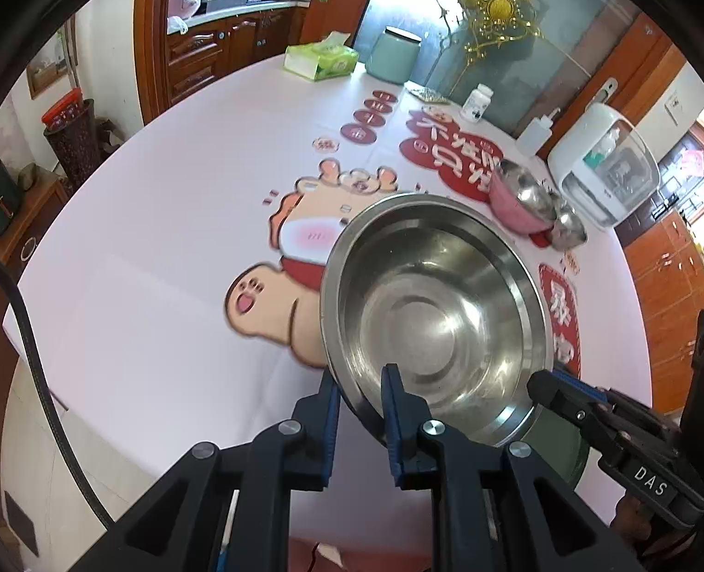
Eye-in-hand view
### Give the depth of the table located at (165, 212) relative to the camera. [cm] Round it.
24

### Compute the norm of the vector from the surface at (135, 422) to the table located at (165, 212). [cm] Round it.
20

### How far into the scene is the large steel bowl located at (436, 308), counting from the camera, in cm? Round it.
18

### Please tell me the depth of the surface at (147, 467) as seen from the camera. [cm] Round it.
14

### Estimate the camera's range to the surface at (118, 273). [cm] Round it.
20

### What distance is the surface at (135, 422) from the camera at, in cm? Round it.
15

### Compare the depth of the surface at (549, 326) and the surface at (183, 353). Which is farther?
surface at (183, 353)

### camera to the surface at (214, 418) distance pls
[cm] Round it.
18

